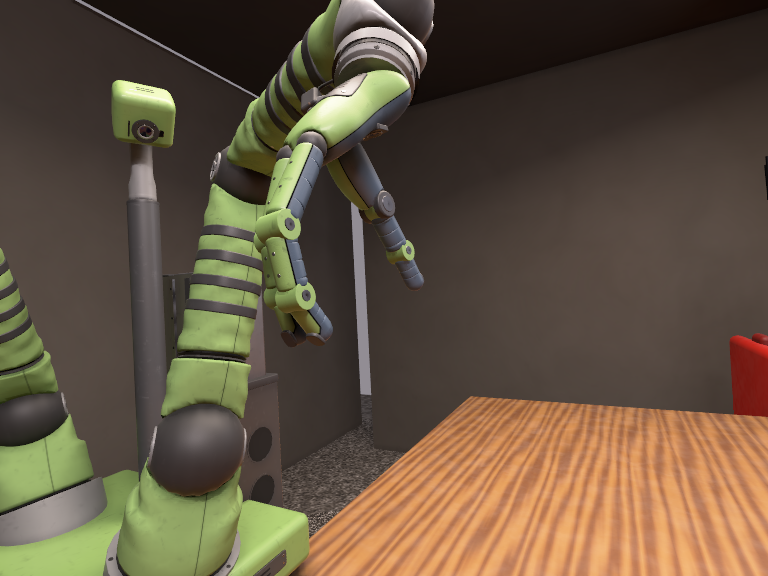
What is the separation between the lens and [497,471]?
3.499 ft

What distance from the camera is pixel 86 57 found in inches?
75.29

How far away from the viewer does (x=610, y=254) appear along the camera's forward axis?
2.50 m

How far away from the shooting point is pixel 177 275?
85.3 centimetres

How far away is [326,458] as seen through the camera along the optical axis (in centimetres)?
311.1

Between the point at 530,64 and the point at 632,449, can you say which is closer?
the point at 632,449

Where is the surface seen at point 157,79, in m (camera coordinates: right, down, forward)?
(-1.206, -1.110, 2.222)

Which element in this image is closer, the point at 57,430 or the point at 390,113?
the point at 390,113

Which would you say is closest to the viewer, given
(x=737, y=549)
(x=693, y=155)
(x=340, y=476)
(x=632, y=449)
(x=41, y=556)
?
(x=41, y=556)

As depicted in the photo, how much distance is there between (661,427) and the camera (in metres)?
1.32

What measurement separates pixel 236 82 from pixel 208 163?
1.900 ft

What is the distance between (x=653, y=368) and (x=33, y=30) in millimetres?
3447

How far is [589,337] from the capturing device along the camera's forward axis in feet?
8.40

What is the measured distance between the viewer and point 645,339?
95.47 inches

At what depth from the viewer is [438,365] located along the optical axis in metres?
3.01

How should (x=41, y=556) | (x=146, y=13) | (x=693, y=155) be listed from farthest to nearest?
1. (x=693, y=155)
2. (x=146, y=13)
3. (x=41, y=556)

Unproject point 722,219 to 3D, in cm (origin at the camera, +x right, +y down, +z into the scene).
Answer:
(182.9, -37.0, 225.5)

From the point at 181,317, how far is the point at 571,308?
2.36m

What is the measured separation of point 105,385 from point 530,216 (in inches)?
99.79

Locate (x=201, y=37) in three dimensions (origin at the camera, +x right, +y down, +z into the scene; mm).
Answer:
(-945, -1297, 2161)

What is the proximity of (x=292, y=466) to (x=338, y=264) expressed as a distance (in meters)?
1.66

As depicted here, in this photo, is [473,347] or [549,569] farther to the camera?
[473,347]

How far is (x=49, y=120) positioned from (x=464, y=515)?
217.4 cm
